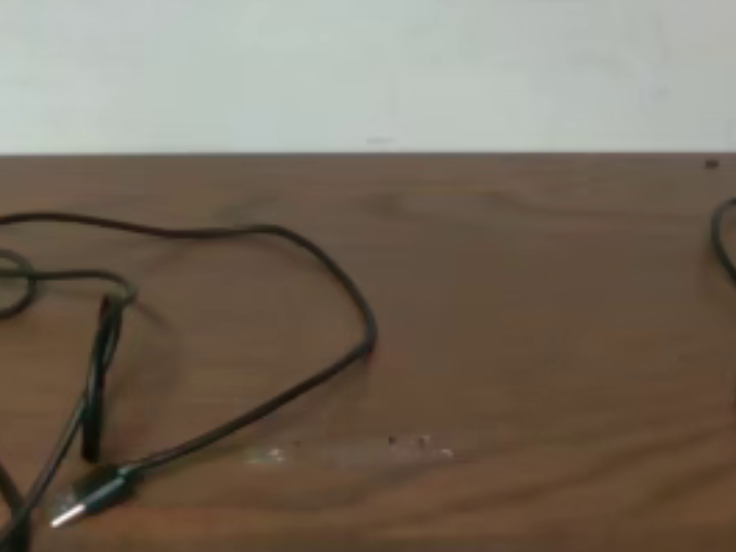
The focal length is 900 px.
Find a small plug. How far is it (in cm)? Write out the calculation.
Location: (104, 489)
Edge pixels: (63, 503), (135, 474)
Apparent size = sqrt((135 - 63)^2 + (503 - 474)^2) = 78 px
Actual size: about 2.8 cm
Depth = focal length * actual size / apparent size = 900 * 2.8 / 78 = 32.3 cm
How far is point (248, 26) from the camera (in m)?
0.578
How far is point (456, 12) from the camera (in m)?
0.583
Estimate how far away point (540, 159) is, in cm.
62.6
